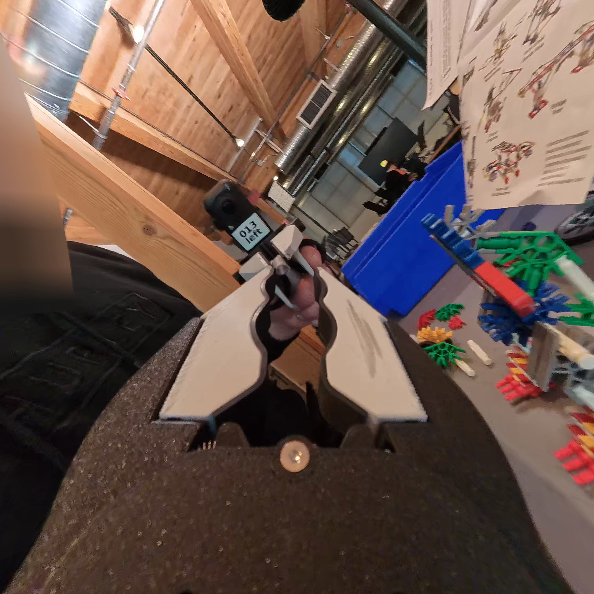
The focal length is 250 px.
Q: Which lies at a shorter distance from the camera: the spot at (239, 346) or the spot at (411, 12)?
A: the spot at (239, 346)
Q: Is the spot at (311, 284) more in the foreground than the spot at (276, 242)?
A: no
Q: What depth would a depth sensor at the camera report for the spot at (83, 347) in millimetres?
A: about 208 millimetres
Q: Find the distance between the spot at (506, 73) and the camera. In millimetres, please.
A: about 181 millimetres
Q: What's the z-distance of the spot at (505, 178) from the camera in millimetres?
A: about 184 millimetres
